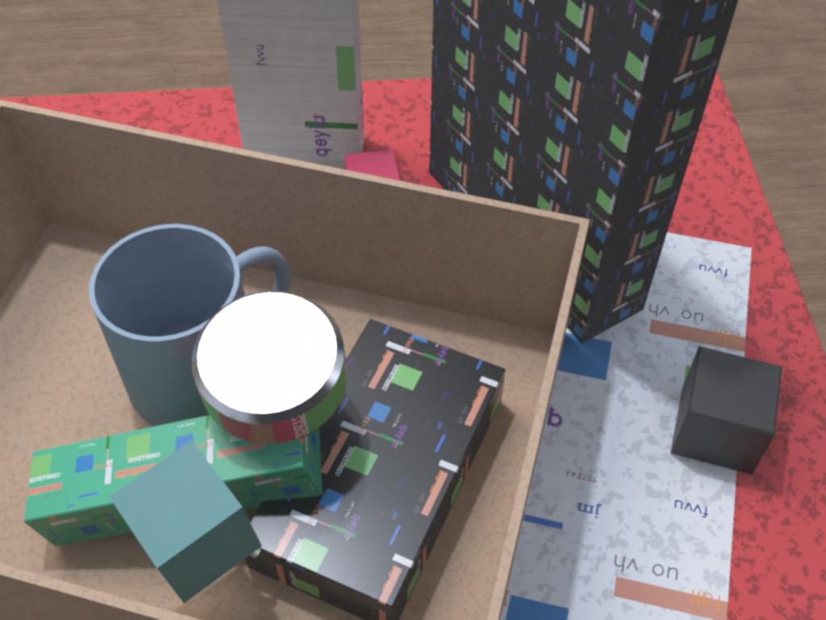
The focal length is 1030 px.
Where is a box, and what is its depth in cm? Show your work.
Location: (382, 474)
Opposite edges: (312, 596), (431, 341)
Span in the image = sqrt((431 - 312)^2 + (596 - 341)^2) = 281 px
True span ≈ 17.5 cm
Depth = focal length * true span / span in the image = 1030 * 17.5 / 281 = 64.1 cm
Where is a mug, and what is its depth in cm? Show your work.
Location: (167, 302)
Opposite edges: (124, 384), (218, 237)
Span in the image = sqrt((218 - 124)^2 + (384 - 237)^2) = 174 px
True span ≈ 10.9 cm
Depth = focal length * true span / span in the image = 1030 * 10.9 / 174 = 64.5 cm
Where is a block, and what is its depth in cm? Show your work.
Location: (187, 521)
Opposite edges: (151, 468), (224, 573)
Span in the image = sqrt((224 - 151)^2 + (573 - 468)^2) = 128 px
True span ≈ 6.8 cm
Depth = focal length * true span / span in the image = 1030 * 6.8 / 128 = 54.7 cm
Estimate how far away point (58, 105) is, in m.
0.865
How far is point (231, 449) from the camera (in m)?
0.588
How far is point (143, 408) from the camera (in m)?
0.662
